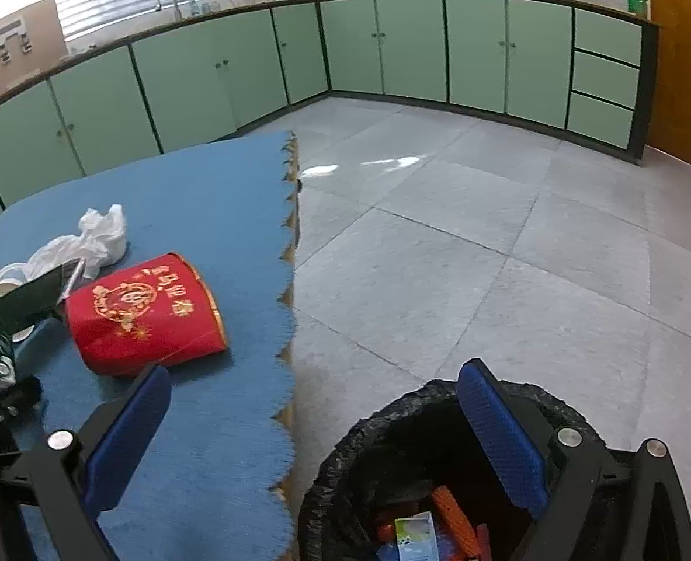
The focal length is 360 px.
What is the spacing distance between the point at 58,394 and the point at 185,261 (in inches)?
5.00

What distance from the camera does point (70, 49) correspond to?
1.156 meters

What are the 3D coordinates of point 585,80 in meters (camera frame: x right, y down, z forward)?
(1.264, -0.985, 1.315)

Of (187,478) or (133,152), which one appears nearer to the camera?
(187,478)

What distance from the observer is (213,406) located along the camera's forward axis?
0.164 metres

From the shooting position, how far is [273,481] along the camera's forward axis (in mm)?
134

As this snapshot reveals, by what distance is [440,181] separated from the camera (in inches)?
52.74

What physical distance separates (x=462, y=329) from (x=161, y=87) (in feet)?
5.736

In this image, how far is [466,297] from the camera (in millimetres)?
895

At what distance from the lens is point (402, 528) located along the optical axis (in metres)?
0.430

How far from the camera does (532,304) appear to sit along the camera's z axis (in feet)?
2.783

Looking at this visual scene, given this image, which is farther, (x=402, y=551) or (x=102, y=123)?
(x=102, y=123)

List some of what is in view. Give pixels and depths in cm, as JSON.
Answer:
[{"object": "small carton", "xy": [416, 551], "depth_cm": 40.4}, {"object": "black-lined trash bin", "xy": [348, 453], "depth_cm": 34.5}, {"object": "bag", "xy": [16, 323], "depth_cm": 16.3}, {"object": "tiled floor", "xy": [489, 243], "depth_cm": 104.2}]

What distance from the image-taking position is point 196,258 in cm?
25.0

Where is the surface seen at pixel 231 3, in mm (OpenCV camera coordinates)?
(-791, -2012, 1928)

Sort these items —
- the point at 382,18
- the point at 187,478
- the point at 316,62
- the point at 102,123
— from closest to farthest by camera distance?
the point at 187,478 → the point at 102,123 → the point at 382,18 → the point at 316,62

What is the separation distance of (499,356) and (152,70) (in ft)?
6.183

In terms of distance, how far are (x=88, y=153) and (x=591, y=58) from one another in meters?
2.536
